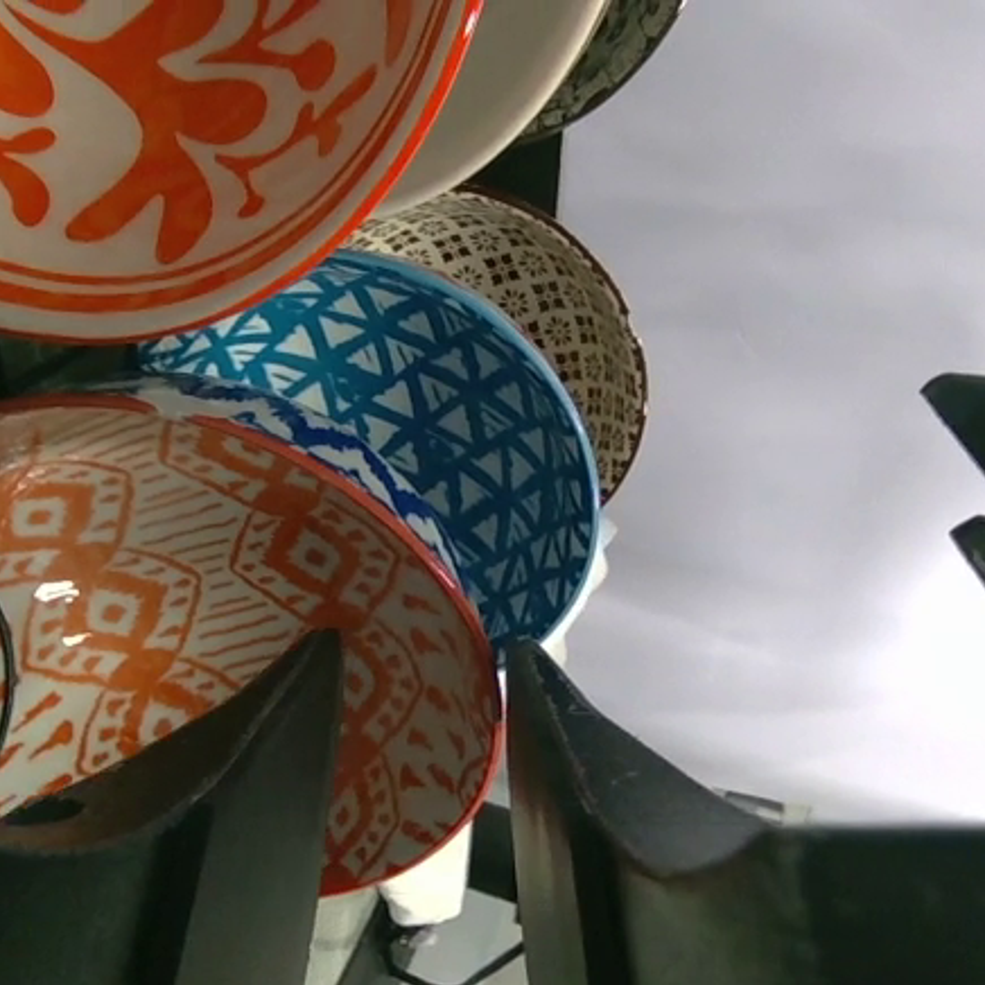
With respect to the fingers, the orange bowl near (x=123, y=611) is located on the left.
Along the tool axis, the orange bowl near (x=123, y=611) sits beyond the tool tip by 2.2 cm.
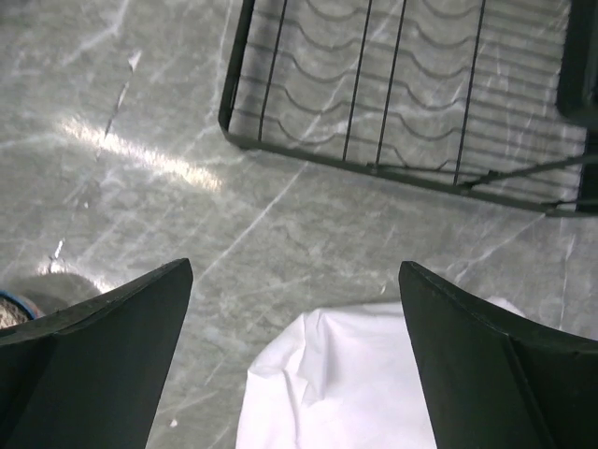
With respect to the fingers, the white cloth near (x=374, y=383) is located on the right.
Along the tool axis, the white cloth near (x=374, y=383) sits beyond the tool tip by 3.8 cm.
